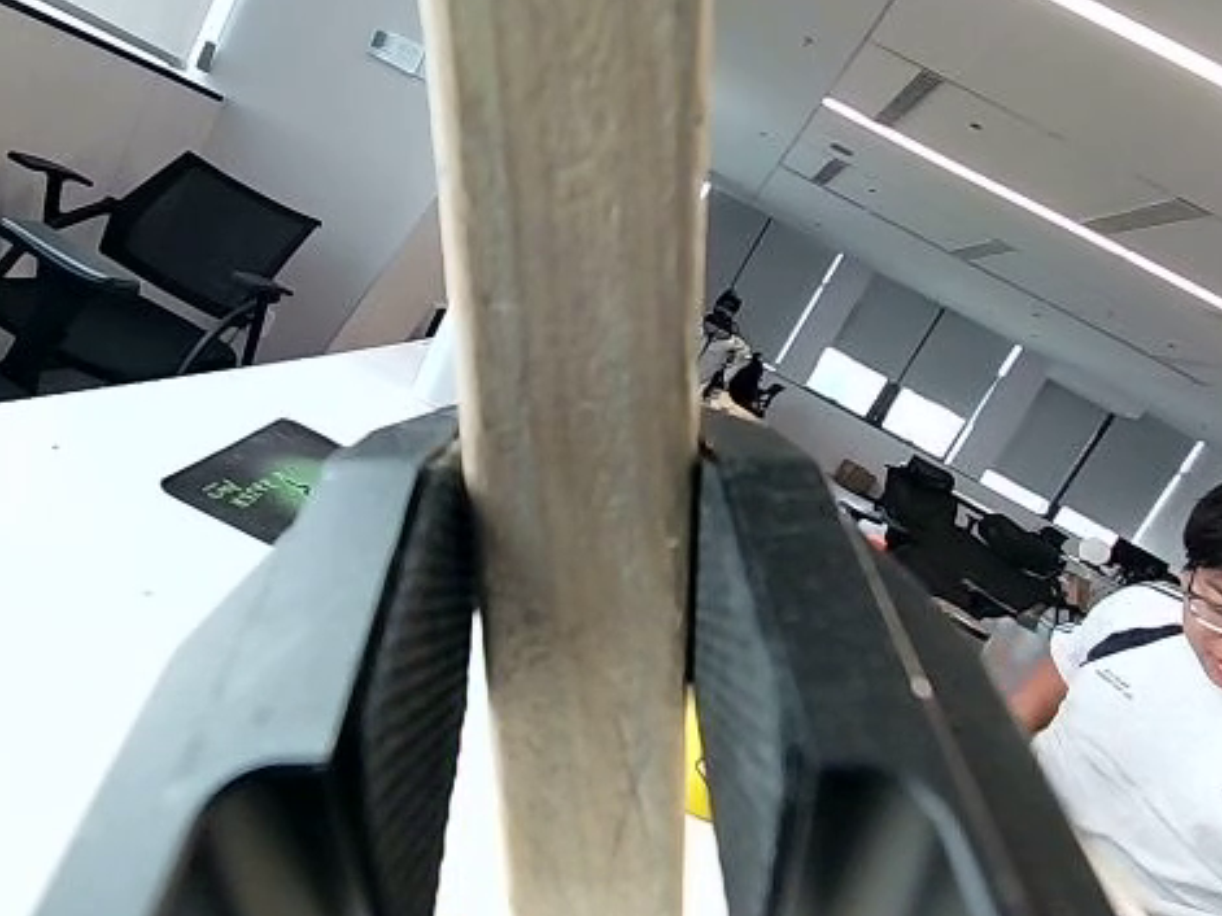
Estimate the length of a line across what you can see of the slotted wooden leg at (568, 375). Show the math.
Actual size: about 2.2 cm
Edges: (459, 385), (692, 364)
Size in the image = sqrt((692 - 459)^2 + (385 - 364)^2) = 234 px
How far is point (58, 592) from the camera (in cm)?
47.0
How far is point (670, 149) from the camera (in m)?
0.070
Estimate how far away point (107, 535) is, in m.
0.546
